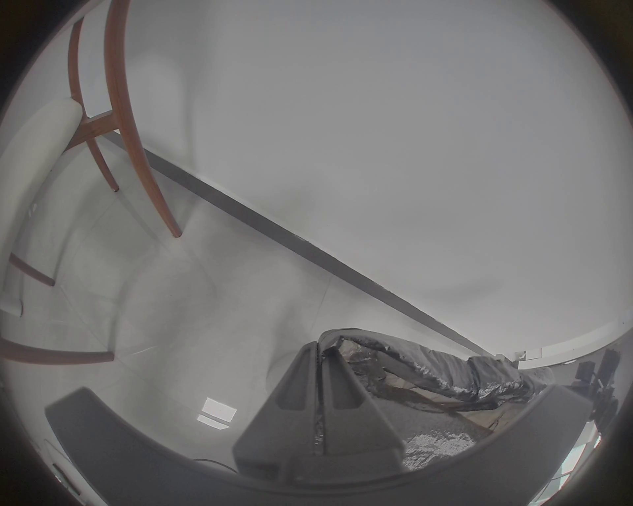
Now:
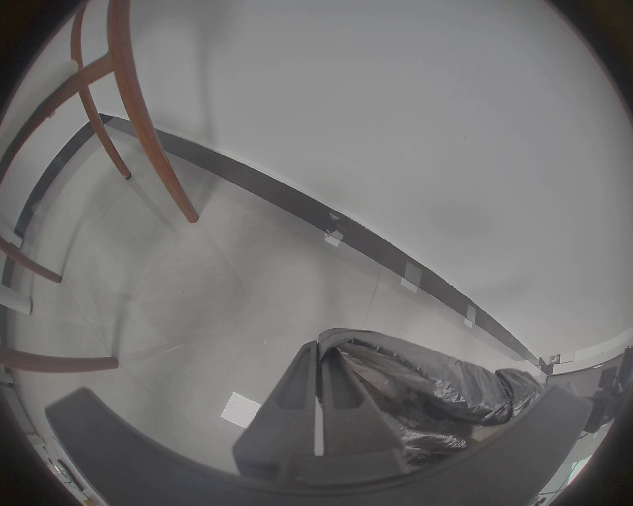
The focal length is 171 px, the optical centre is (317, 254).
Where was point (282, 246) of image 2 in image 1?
[250, 258]
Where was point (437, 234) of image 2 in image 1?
[368, 252]
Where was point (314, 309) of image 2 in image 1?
[275, 308]
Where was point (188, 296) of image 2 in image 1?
[175, 298]
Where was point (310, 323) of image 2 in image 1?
[272, 319]
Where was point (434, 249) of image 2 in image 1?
[368, 263]
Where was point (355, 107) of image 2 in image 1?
[300, 165]
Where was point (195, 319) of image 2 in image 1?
[181, 316]
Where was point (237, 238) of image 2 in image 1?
[214, 251]
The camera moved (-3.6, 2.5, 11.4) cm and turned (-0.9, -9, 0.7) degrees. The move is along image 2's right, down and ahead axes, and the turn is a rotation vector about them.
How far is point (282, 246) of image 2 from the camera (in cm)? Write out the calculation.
Match in image 1: (250, 258)
Lens distortion: small
With the camera's turn undone = (250, 258) rotated by (0.9, 9, -0.7) degrees = (279, 256)
Parallax in y = 256 - 246 = 10 px
Pixels from centre = 256 - 254 = 2 px
Depth = (focal length · move down - pixels from centre · move ahead) / parallax = (171 · 2.5 - 2 · 11.4) / 10 = (427.5 - 22.8) / 10 = 404.7 / 10 = 40.5 cm
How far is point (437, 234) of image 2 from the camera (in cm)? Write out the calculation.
Match in image 1: (368, 252)
Lens distortion: too large to triangulate
Depth by eye ≈ 28.6 cm
